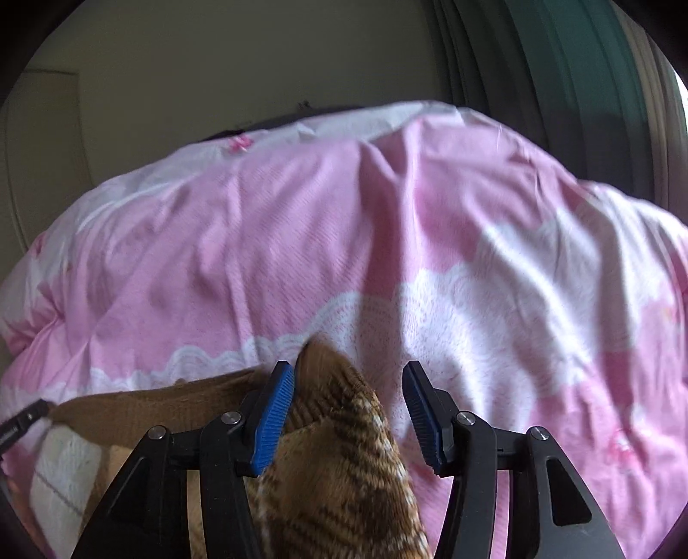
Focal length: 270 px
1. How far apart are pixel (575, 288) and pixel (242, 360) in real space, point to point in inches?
10.6 in
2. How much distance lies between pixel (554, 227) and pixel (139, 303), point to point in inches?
15.7 in
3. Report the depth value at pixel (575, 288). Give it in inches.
5.9 in
